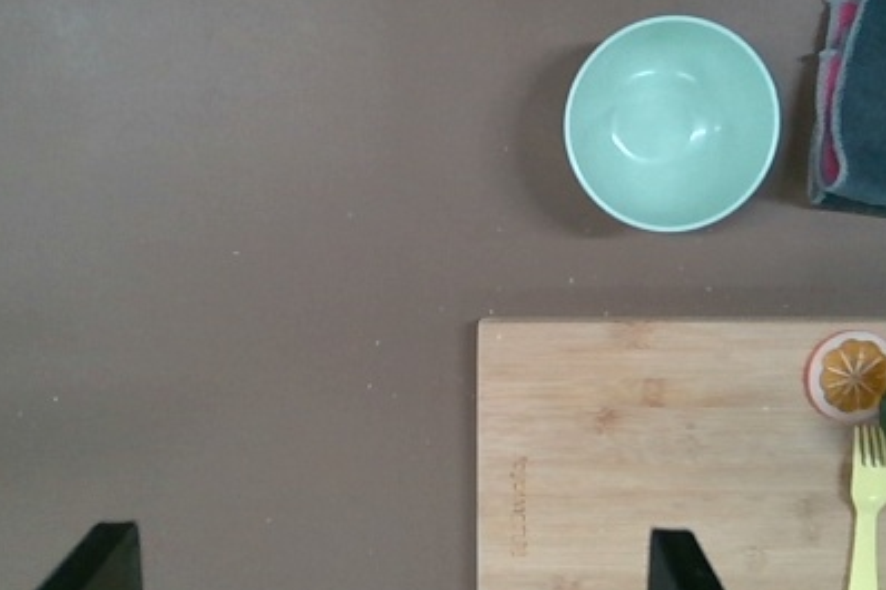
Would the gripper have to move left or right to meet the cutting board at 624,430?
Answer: Right.
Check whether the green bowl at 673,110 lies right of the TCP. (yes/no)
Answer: Yes.
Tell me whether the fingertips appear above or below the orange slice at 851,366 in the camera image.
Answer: Below.
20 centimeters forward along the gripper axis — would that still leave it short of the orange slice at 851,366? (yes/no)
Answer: Yes.
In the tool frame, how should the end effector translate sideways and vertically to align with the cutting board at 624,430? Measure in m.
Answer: Right 0.12 meters; down 0.11 meters.
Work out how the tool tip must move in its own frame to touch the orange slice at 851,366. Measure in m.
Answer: Right 0.26 meters; down 0.06 meters; forward 0.36 meters.
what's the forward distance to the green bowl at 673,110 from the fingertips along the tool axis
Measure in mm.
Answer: 367 millimeters.
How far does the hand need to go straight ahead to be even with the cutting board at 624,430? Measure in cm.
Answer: 37 centimeters.
